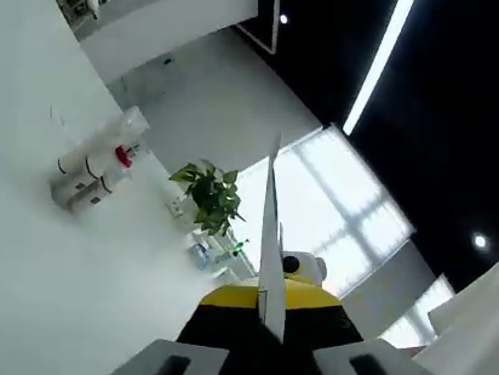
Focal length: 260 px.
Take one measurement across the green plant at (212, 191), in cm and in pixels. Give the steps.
Real size ≈ 33.7 cm
Edges: (198, 165), (231, 224)
Apparent size = √((231 − 198)² + (224 − 165)²) = 68 px
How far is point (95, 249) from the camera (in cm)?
32.8
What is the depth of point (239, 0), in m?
2.553
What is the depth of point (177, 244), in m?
0.891
